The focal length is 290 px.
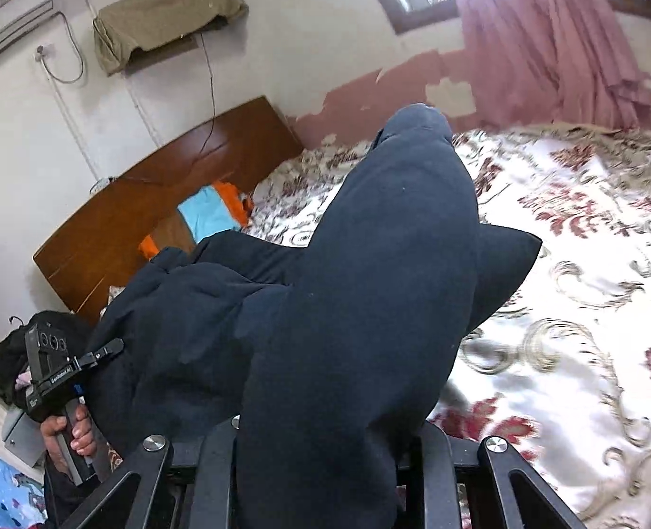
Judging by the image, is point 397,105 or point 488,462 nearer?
point 488,462

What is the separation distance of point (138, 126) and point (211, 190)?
54.7 cm

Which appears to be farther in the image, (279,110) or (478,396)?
(279,110)

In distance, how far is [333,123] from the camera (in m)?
1.40

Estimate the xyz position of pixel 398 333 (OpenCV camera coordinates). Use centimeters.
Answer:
(1.9, 1.7, 7.1)

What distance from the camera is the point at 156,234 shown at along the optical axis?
1.03 m

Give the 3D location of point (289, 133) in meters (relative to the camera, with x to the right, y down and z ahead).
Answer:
(-0.201, -0.762, 1.570)

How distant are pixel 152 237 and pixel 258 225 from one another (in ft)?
1.44

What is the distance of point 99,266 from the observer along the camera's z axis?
972mm

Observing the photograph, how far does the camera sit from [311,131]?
1.53m

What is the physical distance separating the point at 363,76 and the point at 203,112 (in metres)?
0.82

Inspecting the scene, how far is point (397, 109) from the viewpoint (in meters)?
1.13

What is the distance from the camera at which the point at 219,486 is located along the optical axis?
53 mm

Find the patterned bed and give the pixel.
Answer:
(604, 275)

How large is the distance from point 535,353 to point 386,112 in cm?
124.9

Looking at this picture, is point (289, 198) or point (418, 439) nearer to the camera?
point (418, 439)

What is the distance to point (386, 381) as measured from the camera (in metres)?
0.07

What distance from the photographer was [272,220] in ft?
3.54
